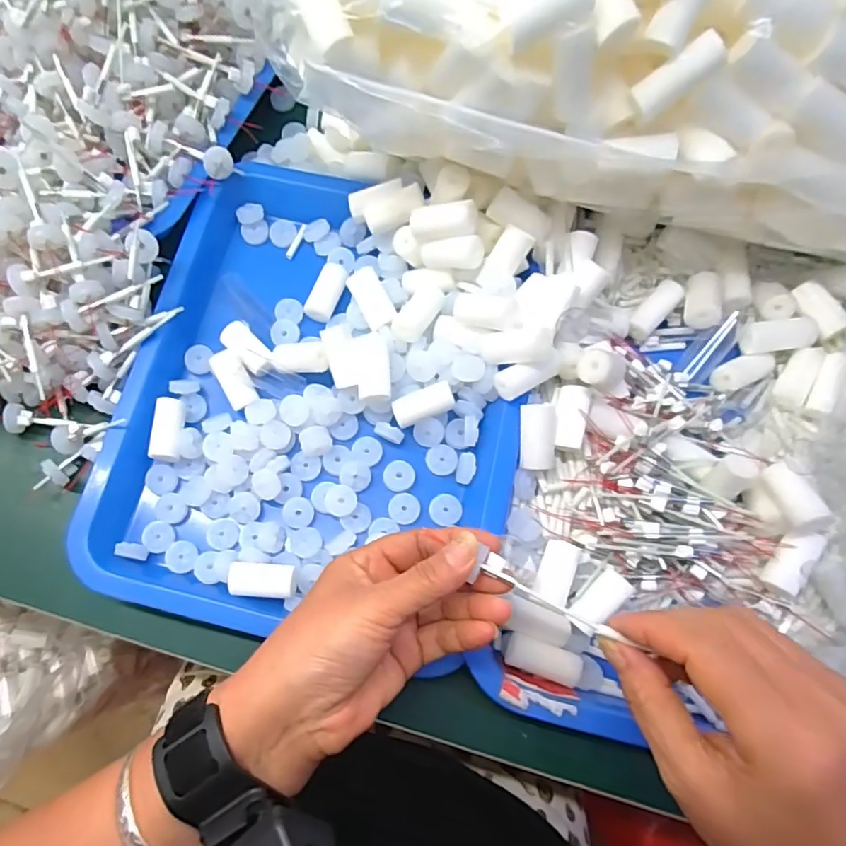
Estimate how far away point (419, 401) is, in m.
0.353
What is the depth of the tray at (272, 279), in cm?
37.3
